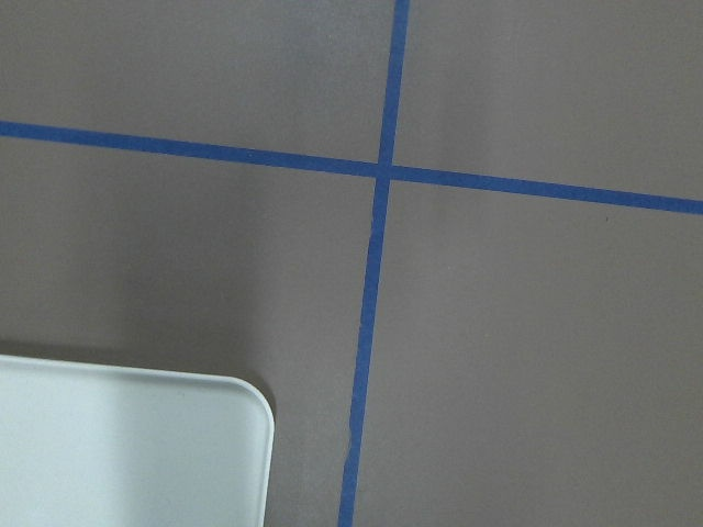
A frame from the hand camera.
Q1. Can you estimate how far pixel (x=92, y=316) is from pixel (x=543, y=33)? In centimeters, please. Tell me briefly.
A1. About 36.3 cm, straight-line.

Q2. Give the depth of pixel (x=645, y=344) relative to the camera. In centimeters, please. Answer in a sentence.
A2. The depth is 36.2 cm.

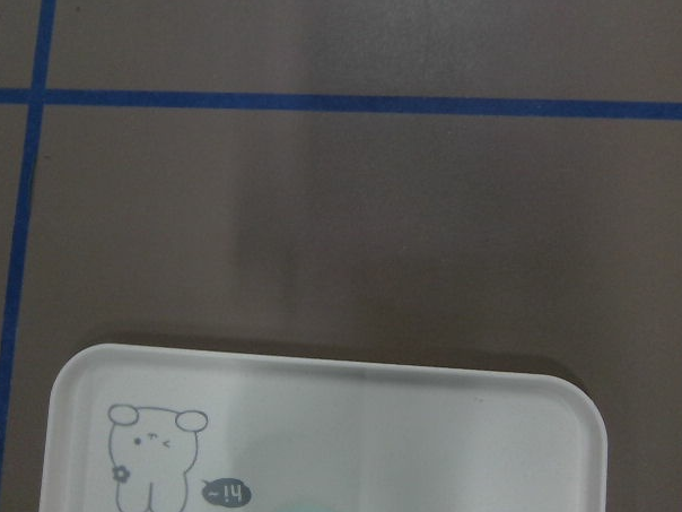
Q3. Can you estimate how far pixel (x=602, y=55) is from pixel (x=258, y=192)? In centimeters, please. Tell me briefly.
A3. About 21.6 cm, straight-line.

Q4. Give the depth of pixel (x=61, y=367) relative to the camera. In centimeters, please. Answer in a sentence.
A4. The depth is 31.9 cm.

